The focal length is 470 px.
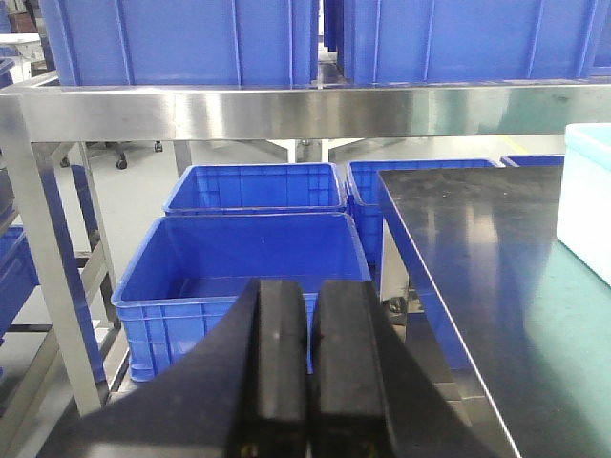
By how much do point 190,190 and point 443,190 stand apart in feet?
2.691

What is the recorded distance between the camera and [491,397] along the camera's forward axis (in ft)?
0.882

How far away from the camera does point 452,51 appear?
59.6cm

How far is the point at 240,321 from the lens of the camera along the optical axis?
0.097m

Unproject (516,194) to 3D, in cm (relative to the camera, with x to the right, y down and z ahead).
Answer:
(25.0, -1.6, 53.3)

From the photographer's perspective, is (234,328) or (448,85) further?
(448,85)

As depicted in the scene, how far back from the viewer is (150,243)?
2.987 feet

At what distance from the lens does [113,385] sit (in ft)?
2.558

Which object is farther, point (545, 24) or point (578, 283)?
point (545, 24)

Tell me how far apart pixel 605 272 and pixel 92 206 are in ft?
4.054

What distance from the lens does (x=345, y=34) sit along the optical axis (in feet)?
2.012

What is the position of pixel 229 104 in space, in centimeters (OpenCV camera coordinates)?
(-7.6, -12.4, 56.0)

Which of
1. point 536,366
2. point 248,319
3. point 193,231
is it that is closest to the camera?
point 248,319

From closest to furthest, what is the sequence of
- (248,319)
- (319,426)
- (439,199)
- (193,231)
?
(319,426) → (248,319) → (439,199) → (193,231)

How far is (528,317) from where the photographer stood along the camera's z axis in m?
0.335

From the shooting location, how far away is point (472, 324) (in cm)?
32.8

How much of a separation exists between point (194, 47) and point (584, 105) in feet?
1.550

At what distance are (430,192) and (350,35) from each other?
22.7 cm

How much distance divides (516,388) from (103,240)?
127.7 cm

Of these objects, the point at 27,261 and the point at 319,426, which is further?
the point at 27,261

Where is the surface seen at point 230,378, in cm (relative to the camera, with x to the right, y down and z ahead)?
(-1.0, 2.7, 7.4)

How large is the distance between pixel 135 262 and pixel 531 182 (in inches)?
25.06

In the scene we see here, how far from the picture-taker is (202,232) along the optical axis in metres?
1.026
